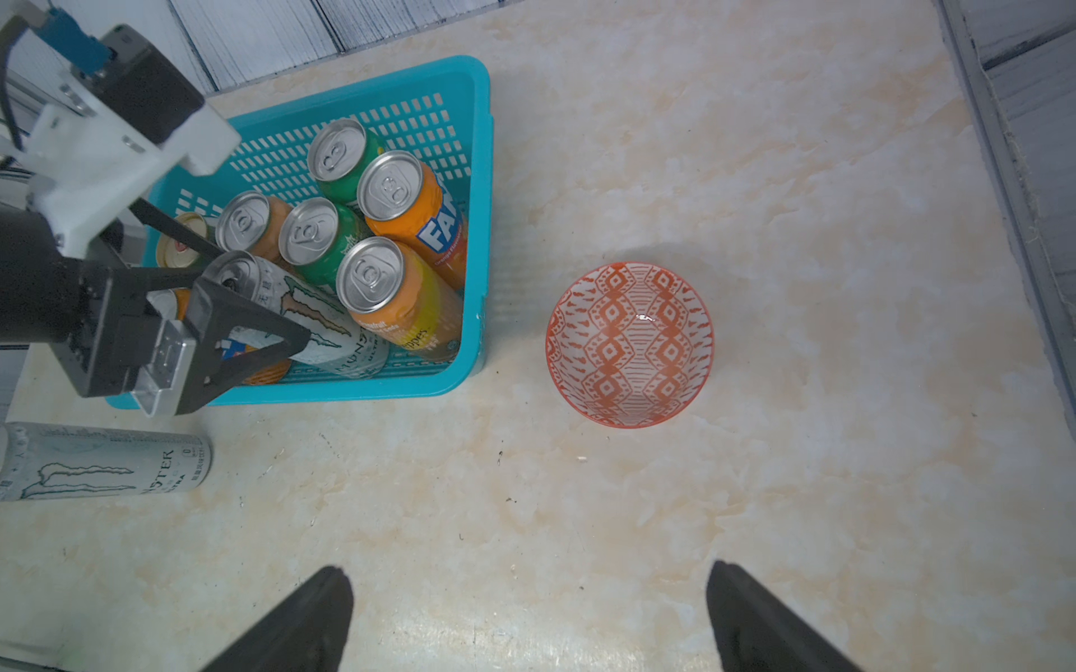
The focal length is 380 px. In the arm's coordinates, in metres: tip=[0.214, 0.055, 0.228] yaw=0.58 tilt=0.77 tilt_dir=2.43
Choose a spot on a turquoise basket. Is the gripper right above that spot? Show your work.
Turquoise basket: at (423, 106)
Going straight down, the gripper lands at: (603, 499)
Error right in the image ≈ -0.138 m
Error up in the image ≈ 0.309 m
Image right, in the arm's axes = (cos(yaw), sin(yaw)) = (cos(0.58), sin(0.58)) = (0.836, 0.548)
Image up, in the arm's axes = (-sin(yaw), cos(yaw)) = (-0.548, 0.836)
Move = error right × image right + error up × image up = -0.138 × (0.836, 0.548) + 0.309 × (-0.548, 0.836) = (-0.285, 0.183) m
New position = tip + move = (0.214, 0.055) + (-0.285, 0.183) = (-0.071, 0.238) m
Distance to move = √((-0.285)² + 0.183²) = 0.339 m
Lined up (within 0.02 m)? 0.339 ≥ 0.02, so no
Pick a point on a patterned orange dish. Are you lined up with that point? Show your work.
Patterned orange dish: at (629, 334)
Going straight down, the gripper lands at: (603, 499)
Error right in the image ≈ 0.026 m
Error up in the image ≈ 0.120 m
Image right, in the arm's axes = (cos(yaw), sin(yaw)) = (cos(0.58), sin(0.58)) = (0.836, 0.548)
Image up, in the arm's axes = (-sin(yaw), cos(yaw)) = (-0.548, 0.836)
Move = error right × image right + error up × image up = 0.026 × (0.836, 0.548) + 0.120 × (-0.548, 0.836) = (-0.044, 0.115) m
New position = tip + move = (0.214, 0.055) + (-0.044, 0.115) = (0.170, 0.170) m
Distance to move = √((-0.044)² + 0.115²) = 0.123 m
Lined up (within 0.02 m)? 0.123 ≥ 0.02, so no
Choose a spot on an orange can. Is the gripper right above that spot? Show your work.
Orange can: at (398, 297)
Going straight down, the gripper lands at: (603, 499)
Error right in the image ≈ -0.124 m
Error up in the image ≈ 0.125 m
Image right, in the arm's axes = (cos(yaw), sin(yaw)) = (cos(0.58), sin(0.58)) = (0.836, 0.548)
Image up, in the arm's axes = (-sin(yaw), cos(yaw)) = (-0.548, 0.836)
Move = error right × image right + error up × image up = -0.124 × (0.836, 0.548) + 0.125 × (-0.548, 0.836) = (-0.172, 0.037) m
New position = tip + move = (0.214, 0.055) + (-0.172, 0.037) = (0.042, 0.092) m
Distance to move = √((-0.172)² + 0.037²) = 0.176 m
Lined up (within 0.02 m)? 0.176 ≥ 0.02, so no
